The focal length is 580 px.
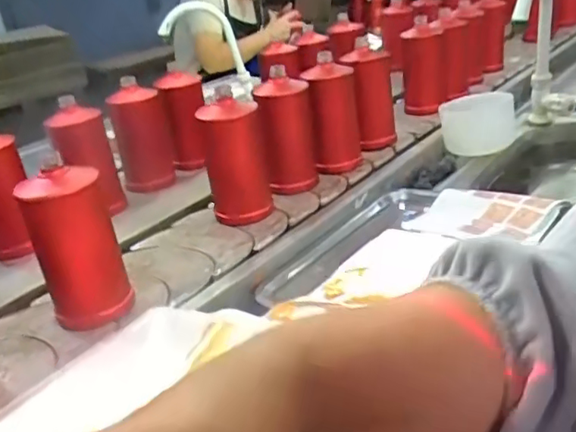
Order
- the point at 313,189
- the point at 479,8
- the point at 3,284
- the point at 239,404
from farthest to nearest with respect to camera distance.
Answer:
1. the point at 479,8
2. the point at 313,189
3. the point at 3,284
4. the point at 239,404

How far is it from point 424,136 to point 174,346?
70.2 centimetres

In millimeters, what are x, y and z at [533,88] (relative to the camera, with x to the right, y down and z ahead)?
(472, -245, 1113)

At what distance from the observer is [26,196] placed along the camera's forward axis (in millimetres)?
600

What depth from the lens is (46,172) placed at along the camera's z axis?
60.9cm

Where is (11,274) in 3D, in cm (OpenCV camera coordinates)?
(-35.4, 7.5, 74.3)

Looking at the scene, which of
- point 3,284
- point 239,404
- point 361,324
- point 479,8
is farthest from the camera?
point 479,8

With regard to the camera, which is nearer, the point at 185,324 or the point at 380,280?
the point at 185,324

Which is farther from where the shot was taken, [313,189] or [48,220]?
[313,189]

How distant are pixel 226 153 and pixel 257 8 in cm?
148.2

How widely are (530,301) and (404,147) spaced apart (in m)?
0.82

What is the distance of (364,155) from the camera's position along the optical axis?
1.02 m

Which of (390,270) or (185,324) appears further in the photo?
(390,270)

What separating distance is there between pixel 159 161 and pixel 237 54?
634 mm

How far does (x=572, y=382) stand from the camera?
23.9 centimetres

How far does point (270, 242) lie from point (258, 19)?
5.250 ft

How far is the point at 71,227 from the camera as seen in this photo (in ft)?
2.01

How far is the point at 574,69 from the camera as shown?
5.971ft

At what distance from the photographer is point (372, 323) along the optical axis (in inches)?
9.10

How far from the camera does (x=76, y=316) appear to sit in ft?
2.14

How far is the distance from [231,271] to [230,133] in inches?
8.00

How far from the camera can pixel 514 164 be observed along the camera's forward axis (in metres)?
1.06

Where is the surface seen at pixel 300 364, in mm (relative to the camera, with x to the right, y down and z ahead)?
(4, 52, 203)
